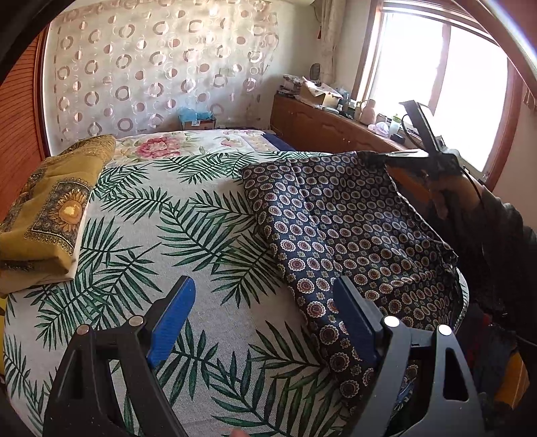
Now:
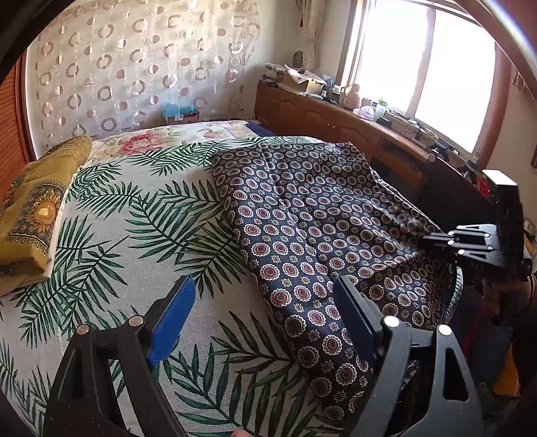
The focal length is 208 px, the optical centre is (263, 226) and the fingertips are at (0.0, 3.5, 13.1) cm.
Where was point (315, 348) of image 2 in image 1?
[346, 354]
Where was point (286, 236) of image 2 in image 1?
[317, 252]
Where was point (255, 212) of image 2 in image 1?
[289, 228]
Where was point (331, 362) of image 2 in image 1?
[359, 366]
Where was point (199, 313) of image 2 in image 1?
[237, 322]
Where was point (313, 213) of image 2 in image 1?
[339, 231]
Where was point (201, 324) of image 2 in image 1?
[239, 332]
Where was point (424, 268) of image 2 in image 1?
[436, 285]
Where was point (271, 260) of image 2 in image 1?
[306, 274]
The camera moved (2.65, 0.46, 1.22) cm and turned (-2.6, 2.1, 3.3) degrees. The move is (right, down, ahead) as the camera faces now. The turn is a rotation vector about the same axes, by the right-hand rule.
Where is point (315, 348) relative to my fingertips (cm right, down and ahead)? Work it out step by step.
Same point in image 1: (346, 354)
Lens distortion: too large to triangulate
Depth ≈ 12.0 cm
Right of the camera ≈ 3.5 cm
Down from the camera ≈ 8.2 cm
Offset = (right, down, depth) - fingertips = (3.5, 8.2, 12.0) - (0.0, 3.5, 13.1) = (3.5, 4.7, -1.1) cm
If I closed now, would that point be between the fingertips? no
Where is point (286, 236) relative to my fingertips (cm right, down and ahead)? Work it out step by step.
Same point in image 1: (317, 252)
Lens distortion: small
With the camera's turn undone = (317, 252) rotated by (2.6, -2.1, -3.3) degrees = (310, 239)
Parallax in x = 310 - 286 = 24 px
Pixels from centre = 310 - 263 = 47 px
Depth = (focal length * move right - pixels from centre * move ahead) / parallax = (208 * 2.65 - 47 * 1.22) / 24 = (551.2 - 57.34) / 24 = 493.86 / 24 = 20.6 cm
Right of the camera = (x - centre x) * depth / focal length = (286 - 263) * 20.6 / 208 = 2.3 cm
Down from the camera = (y - centre y) * depth / focal length = (236 - 226) * 20.6 / 208 = 1.0 cm
Offset = (right, down, depth) - fingertips = (2.3, 1.0, 20.6) - (0.0, 3.5, 13.1) = (2.3, -2.5, 7.5) cm
If I closed now, would that point be between the fingertips? no
